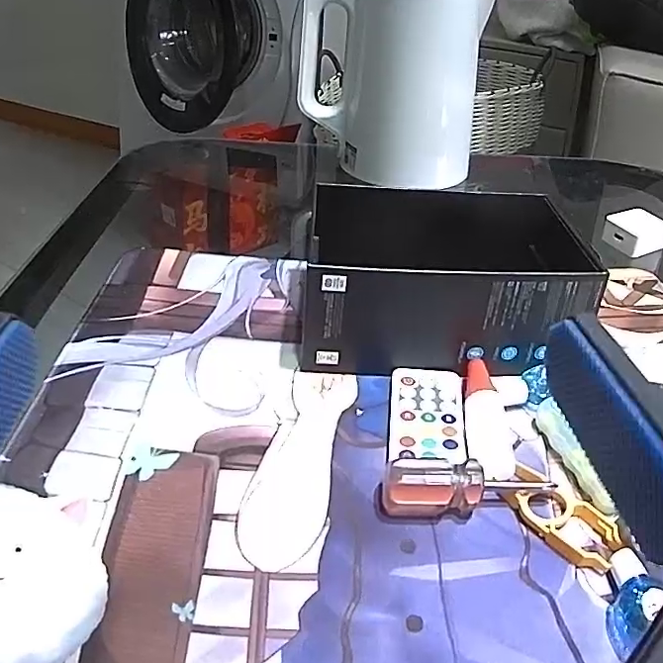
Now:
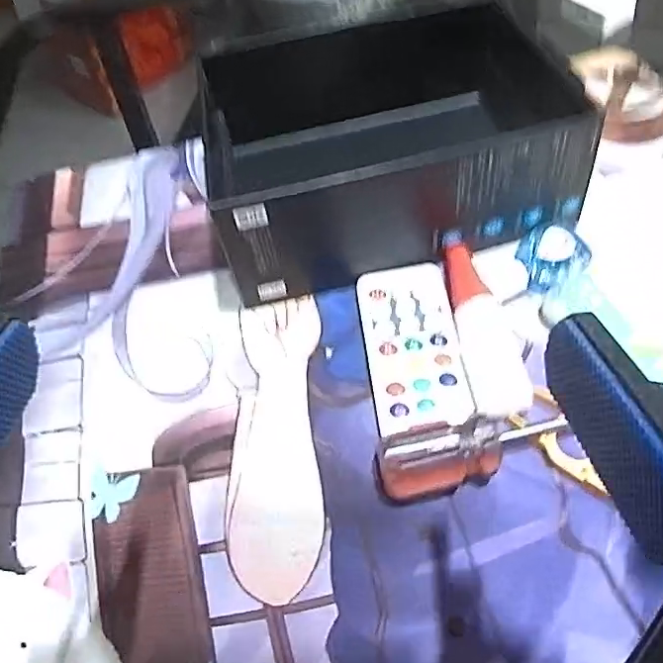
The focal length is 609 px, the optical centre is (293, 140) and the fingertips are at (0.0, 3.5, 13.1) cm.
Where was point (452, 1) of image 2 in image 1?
[515, 194]
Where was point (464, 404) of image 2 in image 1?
[459, 462]
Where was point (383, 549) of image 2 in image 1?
[369, 550]
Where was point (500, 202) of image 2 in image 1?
[518, 330]
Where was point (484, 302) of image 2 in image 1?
[491, 397]
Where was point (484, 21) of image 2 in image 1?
[533, 214]
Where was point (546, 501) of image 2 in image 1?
[512, 547]
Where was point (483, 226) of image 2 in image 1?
[501, 350]
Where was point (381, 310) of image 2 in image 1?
[408, 391]
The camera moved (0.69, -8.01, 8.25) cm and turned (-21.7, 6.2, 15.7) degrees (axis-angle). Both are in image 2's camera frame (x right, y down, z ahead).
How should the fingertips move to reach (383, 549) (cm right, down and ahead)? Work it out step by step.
Match in image 1: (369, 550)
Lens distortion: noticeable, but triangulation still works here
Without the rotation = (369, 550) rotated by (21.7, -6.2, -15.7) degrees = (359, 251)
Disparity in y = 251 - 549 = -298 px
Pixels from centre = 251 - 140 = 111 px
Depth = (focal length * move down - pixels from centre * move ahead) / disparity = (609 * (-8.01) - 111 * 8.25) / (-298) = (-4878.09 - 915.75) / (-298) = -5793.84 / (-298) = 19.4 cm
Right of the camera ~ 3.5 cm
Down from the camera ~ 15.7 cm
From the fingertips = (right, down, depth) - fingertips = (3.5, 15.7, 19.4) - (0.0, 3.5, 13.1) = (3.5, 12.2, 6.3) cm
Would closing now pinch that exact spot? no
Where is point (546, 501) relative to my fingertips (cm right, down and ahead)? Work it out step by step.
Match in image 1: (512, 547)
Lens distortion: noticeable, but triangulation still works here
Without the rotation = (512, 547) rotated by (21.7, -6.2, -15.7) degrees = (472, 214)
Disparity in y = 214 - 501 = -287 px
Pixels from centre = 214 - 140 = 74 px
Depth = (focal length * move down - pixels from centre * move ahead) / disparity = (609 * (-8.01) - 74 * 8.25) / (-287) = (-4878.09 - 610.5) / (-287) = -5488.59 / (-287) = 19.1 cm
Right of the camera ~ 9.8 cm
Down from the camera ~ 14.0 cm
From the fingertips = (right, down, depth) - fingertips = (9.8, 14.0, 19.1) - (0.0, 3.5, 13.1) = (9.8, 10.5, 6.0) cm
Would closing now pinch that exact spot? no
